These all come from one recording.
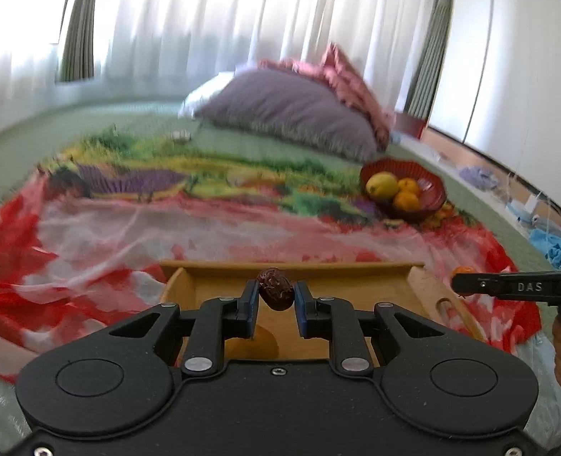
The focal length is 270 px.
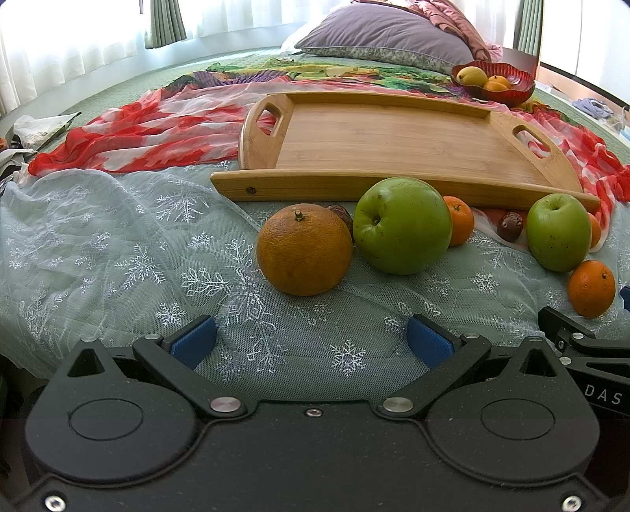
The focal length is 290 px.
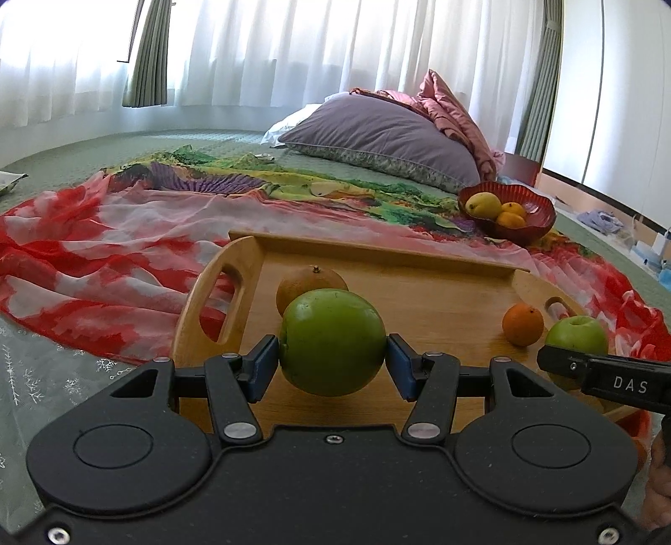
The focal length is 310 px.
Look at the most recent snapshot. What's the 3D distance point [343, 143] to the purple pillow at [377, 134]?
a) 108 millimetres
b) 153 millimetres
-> a) 108 millimetres
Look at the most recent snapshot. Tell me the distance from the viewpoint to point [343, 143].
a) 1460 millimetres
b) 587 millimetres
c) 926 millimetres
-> c) 926 millimetres
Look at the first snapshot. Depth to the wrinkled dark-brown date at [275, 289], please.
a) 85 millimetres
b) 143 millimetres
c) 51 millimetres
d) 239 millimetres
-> b) 143 millimetres
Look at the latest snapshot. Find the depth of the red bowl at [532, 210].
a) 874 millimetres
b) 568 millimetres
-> b) 568 millimetres
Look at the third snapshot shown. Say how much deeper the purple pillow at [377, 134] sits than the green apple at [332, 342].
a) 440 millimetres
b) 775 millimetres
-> b) 775 millimetres
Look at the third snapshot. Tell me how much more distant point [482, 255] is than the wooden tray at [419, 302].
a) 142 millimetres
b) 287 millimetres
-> a) 142 millimetres
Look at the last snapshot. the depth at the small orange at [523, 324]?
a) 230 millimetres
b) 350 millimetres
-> a) 230 millimetres
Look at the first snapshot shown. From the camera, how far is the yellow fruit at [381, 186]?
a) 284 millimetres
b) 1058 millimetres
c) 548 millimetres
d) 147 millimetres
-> c) 548 millimetres
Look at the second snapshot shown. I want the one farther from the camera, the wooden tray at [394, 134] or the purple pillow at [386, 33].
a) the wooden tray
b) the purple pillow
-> b) the purple pillow
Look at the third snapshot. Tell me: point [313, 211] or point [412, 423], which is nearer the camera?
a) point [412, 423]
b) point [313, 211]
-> a) point [412, 423]
